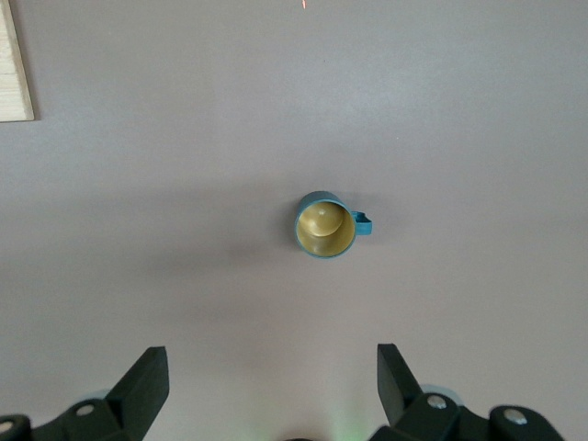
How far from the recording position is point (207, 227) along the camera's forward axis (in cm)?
57.0

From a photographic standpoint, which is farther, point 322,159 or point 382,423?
point 382,423

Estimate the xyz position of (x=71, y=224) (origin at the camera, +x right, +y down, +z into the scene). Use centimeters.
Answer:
(-36.5, 0.4, 57.2)

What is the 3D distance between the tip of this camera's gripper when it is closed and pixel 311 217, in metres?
0.400

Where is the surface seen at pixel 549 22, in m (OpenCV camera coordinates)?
(0.352, -0.277, 0.490)

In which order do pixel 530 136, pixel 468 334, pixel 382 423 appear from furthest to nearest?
pixel 382 423
pixel 468 334
pixel 530 136

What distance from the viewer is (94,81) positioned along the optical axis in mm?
518

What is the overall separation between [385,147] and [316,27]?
0.646ft

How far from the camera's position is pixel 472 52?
50.1 cm

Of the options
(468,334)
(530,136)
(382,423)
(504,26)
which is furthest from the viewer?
(382,423)

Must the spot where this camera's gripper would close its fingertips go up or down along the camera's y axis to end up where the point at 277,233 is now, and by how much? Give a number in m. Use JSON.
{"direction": "up", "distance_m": 0.041}

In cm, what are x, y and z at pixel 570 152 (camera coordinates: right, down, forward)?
(41.4, -10.6, 53.2)

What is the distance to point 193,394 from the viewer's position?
0.646m

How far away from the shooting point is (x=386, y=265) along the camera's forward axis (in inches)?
22.87

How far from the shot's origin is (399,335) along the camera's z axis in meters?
0.611

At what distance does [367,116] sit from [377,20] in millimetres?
129

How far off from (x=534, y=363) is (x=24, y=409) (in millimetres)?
933

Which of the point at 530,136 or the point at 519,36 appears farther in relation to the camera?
the point at 530,136

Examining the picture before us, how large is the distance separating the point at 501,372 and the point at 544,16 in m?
0.568

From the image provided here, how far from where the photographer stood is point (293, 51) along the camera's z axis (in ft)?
1.655

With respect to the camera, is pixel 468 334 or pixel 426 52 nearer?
pixel 426 52

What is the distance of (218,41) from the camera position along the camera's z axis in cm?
50.3

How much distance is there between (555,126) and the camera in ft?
1.717

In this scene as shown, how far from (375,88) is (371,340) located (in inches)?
16.20

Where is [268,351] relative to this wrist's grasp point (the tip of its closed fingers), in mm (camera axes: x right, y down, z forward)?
(-38, 167, 459)

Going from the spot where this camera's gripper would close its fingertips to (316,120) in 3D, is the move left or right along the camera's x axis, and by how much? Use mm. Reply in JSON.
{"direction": "right", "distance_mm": 41}

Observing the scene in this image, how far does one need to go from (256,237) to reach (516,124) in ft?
1.408
